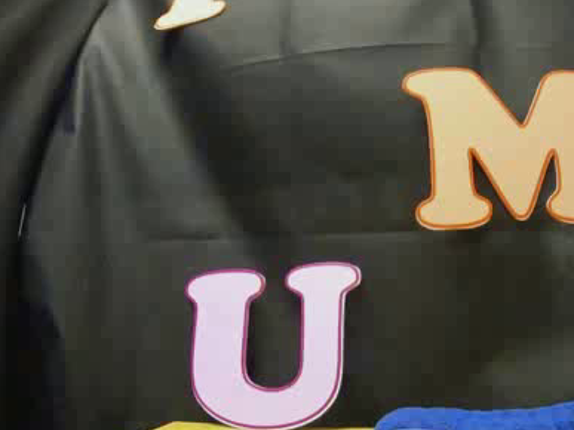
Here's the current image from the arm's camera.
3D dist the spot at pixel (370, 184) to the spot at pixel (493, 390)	0.403 m.
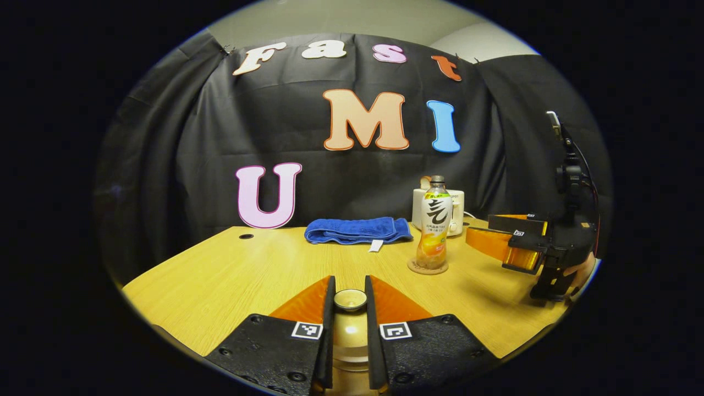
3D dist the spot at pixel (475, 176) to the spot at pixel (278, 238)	0.826 m.
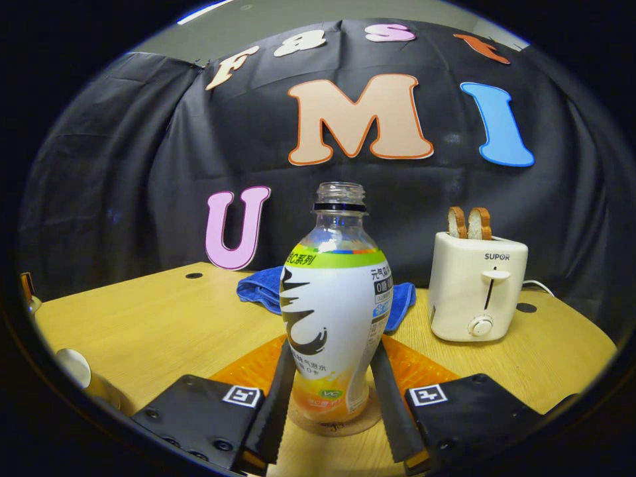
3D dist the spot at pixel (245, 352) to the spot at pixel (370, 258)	0.225 m.
